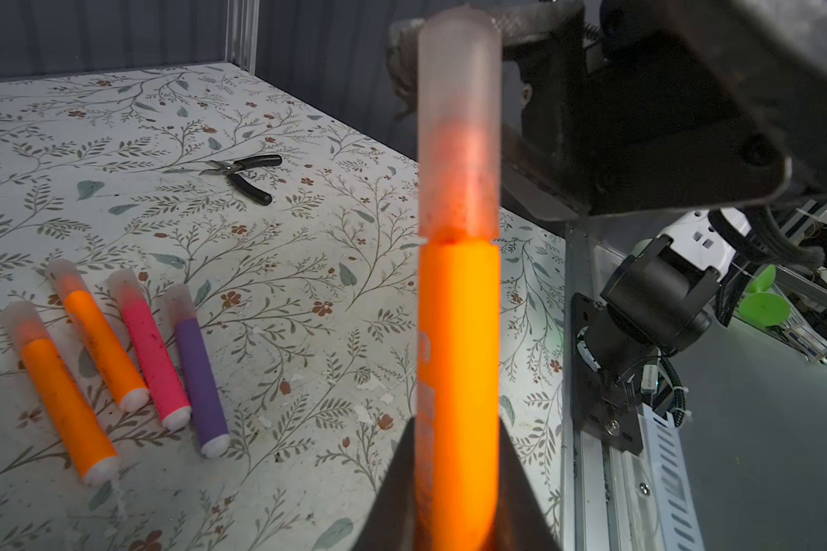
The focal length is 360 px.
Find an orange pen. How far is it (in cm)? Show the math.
Pixel: (474, 335)
Edges: (419, 278), (499, 279)
Size in the image = √((499 − 419)² + (279 − 278)²) = 80 px
True size ≈ 1.4 cm
Depth = focal length × true size / size in the image = 360 × 1.4 / 80 = 6.3 cm
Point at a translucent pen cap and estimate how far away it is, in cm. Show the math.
Pixel: (460, 126)
Edges: (460, 7), (460, 239)
Size in the image = 239 − 7 = 232 px
True size ≈ 3.7 cm
Depth = focal length × true size / size in the image = 360 × 3.7 / 232 = 5.7 cm
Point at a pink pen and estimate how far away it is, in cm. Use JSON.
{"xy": [153, 358], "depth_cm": 24.0}
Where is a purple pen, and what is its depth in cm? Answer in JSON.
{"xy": [207, 409], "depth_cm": 23.0}
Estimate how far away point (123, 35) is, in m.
0.54
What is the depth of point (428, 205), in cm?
6.1
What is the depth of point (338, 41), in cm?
67.7
